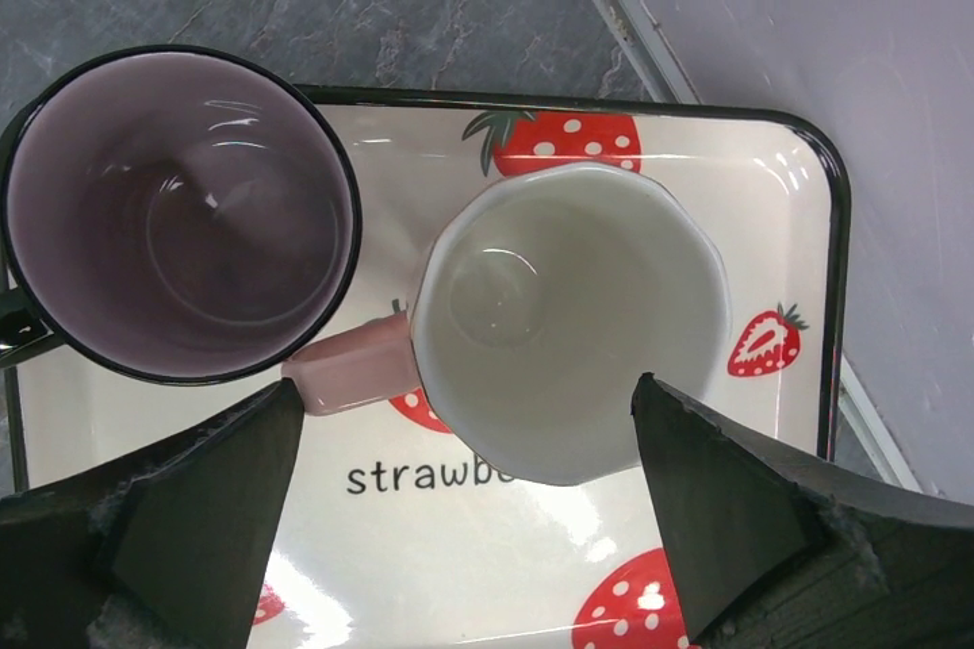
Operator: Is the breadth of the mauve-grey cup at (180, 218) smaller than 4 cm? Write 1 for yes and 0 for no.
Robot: 0
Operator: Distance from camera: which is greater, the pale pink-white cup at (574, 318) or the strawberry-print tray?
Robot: strawberry-print tray
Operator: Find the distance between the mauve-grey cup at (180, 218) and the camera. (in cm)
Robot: 22.6
